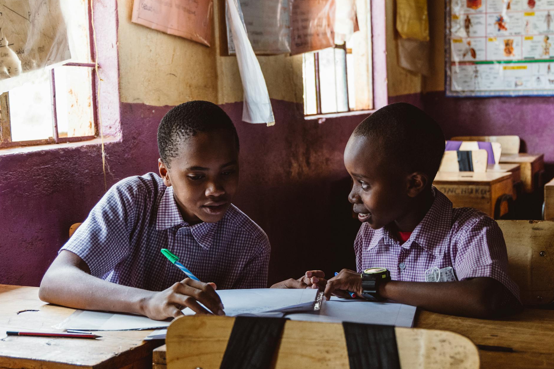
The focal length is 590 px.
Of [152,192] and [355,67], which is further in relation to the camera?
[355,67]

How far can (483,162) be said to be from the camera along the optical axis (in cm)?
411

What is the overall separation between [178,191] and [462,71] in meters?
4.74

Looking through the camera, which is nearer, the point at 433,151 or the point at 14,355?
the point at 14,355

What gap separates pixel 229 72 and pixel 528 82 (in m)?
3.63

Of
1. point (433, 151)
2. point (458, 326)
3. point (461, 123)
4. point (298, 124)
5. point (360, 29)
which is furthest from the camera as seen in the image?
point (461, 123)

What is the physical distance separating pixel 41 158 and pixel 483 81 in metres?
4.69

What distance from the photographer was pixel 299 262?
12.2ft

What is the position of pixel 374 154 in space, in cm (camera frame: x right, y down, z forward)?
(26, -8, 153)

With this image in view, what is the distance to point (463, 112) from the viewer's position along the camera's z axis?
573 cm

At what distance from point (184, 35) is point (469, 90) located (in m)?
3.84

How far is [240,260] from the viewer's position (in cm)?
169

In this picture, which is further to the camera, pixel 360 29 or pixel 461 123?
pixel 461 123

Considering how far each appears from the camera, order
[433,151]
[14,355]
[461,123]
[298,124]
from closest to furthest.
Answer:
[14,355], [433,151], [298,124], [461,123]

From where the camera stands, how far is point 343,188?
4214 millimetres

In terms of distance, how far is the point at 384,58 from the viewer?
483 cm

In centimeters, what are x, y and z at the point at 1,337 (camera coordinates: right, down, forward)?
(-53, 30, 113)

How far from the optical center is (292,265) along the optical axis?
3.64m

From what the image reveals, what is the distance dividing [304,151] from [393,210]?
220 centimetres

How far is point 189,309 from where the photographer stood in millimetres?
1245

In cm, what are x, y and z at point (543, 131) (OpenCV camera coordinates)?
(247, -49, 544)

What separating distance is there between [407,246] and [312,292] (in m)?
0.33

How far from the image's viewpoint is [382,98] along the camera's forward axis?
483cm
